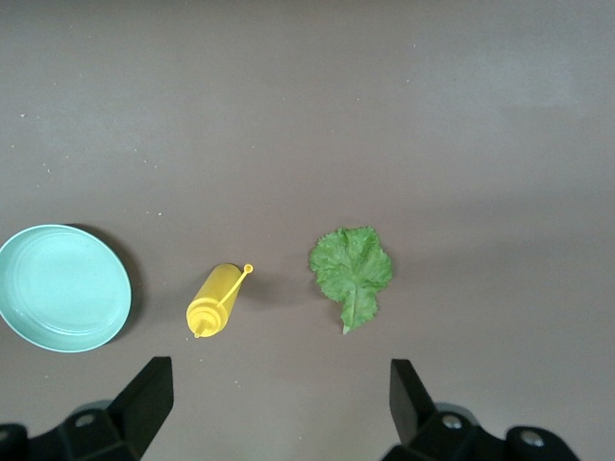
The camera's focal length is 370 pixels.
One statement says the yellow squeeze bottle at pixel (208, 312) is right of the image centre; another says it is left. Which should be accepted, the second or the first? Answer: the second
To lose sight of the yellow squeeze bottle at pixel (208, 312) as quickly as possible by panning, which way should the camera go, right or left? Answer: right
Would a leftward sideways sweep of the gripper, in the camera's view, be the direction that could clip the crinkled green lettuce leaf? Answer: no
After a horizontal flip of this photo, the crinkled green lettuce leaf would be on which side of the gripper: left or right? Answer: left
